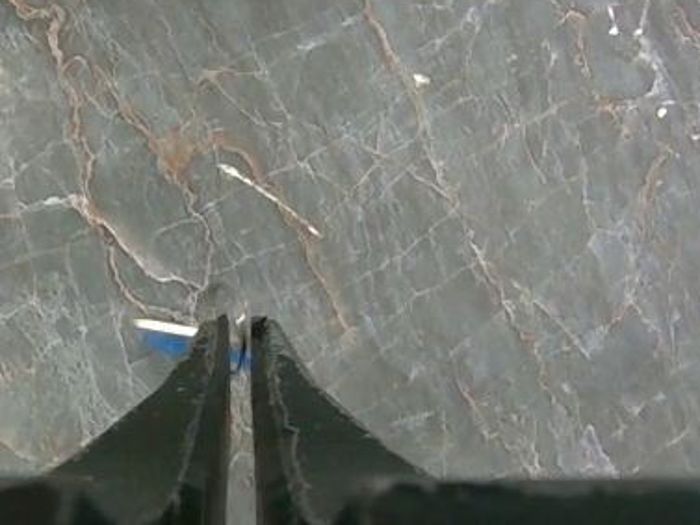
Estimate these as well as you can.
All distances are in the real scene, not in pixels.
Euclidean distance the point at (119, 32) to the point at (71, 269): 62 mm
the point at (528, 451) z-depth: 246 mm
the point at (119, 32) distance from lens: 199 mm
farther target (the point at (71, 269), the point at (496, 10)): The point at (496, 10)
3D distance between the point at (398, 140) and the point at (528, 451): 100 mm
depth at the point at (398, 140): 233 mm
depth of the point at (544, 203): 253 mm
